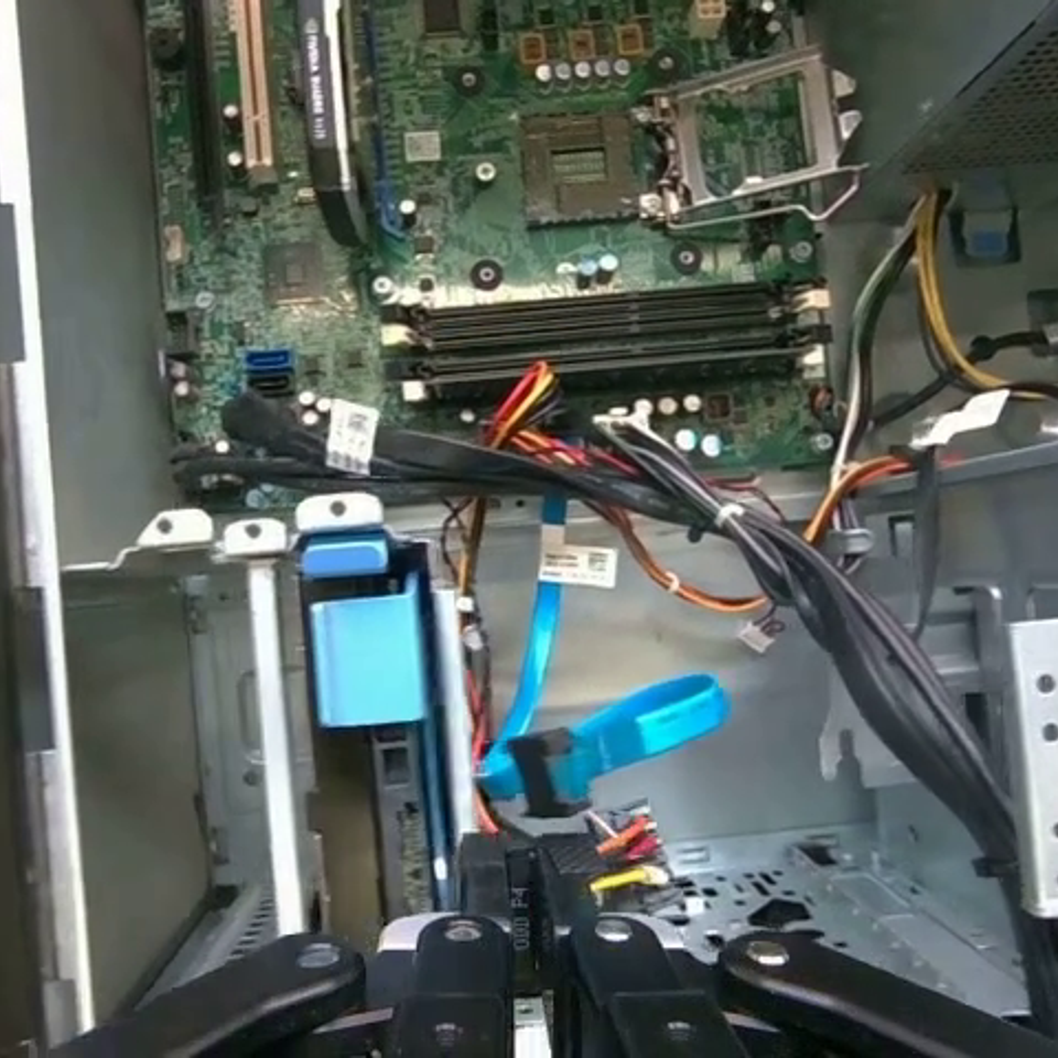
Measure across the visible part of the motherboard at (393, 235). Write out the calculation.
Actual size ≈ 24.4 cm
Endpoints: (162, 235), (814, 235)
Size in the image = 814 − 162 = 652 px
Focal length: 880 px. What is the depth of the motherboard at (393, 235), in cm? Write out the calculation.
Depth = focal length × actual size / size in the image = 880 × 24.4 / 652 = 32.9 cm
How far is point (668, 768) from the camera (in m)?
0.338
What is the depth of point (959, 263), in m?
0.337
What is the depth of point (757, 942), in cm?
11.0
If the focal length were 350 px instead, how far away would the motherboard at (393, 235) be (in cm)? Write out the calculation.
Depth = focal length × actual size / size in the image = 350 × 24.4 / 652 = 13.1 cm
